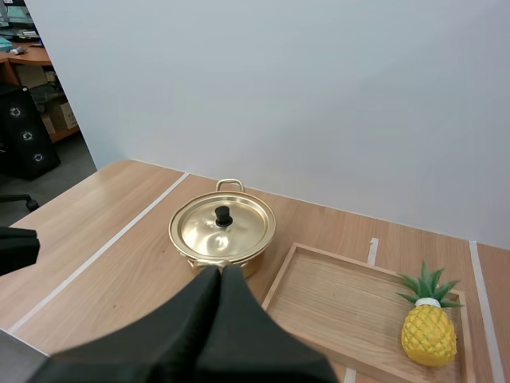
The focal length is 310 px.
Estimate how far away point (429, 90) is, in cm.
44.5
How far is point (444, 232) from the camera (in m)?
0.57
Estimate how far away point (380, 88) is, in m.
0.47
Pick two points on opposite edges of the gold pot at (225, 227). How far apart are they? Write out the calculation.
Actual span ≈ 16.3 cm
Edge pixels: (197, 198), (257, 268)
Apparent span = √((257 - 197)² + (268 - 198)²) = 92 px
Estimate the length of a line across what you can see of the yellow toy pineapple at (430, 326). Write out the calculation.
Actual span ≈ 12.6 cm
Edge pixels: (426, 266), (433, 366)
Apparent span = √((433 - 426)² + (366 - 266)²) = 100 px
